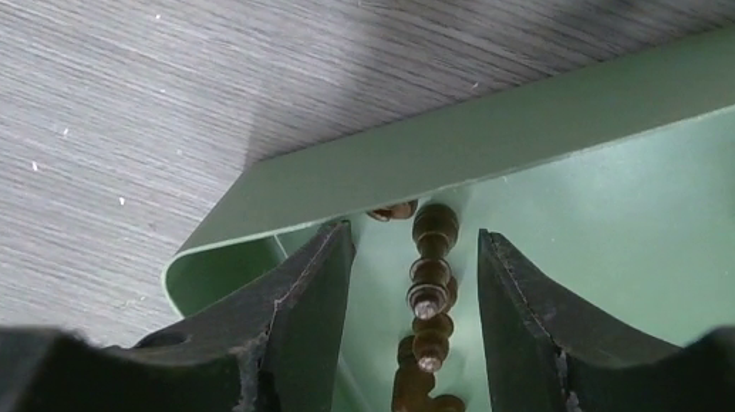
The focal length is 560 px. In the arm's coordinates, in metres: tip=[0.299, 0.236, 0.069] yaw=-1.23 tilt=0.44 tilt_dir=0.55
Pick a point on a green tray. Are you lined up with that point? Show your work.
Green tray: at (685, 182)
Where the gripper would land: (428, 160)
Gap right in the image ≈ 0.090 m
Gap up in the image ≈ -0.004 m
Image right, in the arm's axes = (cos(yaw), sin(yaw)) = (cos(-1.23), sin(-1.23)) = (0.334, -0.942)
Image up, in the arm's axes = (-sin(yaw), cos(yaw)) = (0.942, 0.334)
Move = gap right * image right + gap up * image up = 0.090 * (0.334, -0.942) + (-0.004) * (0.942, 0.334) = (0.026, -0.086) m
New position = tip + move = (0.299, 0.236) + (0.026, -0.086) = (0.325, 0.150) m
Length of the move = sqrt(0.026^2 + (-0.086)^2) = 0.090 m
Lined up (within 0.02 m)? 0.090 >= 0.02, so no
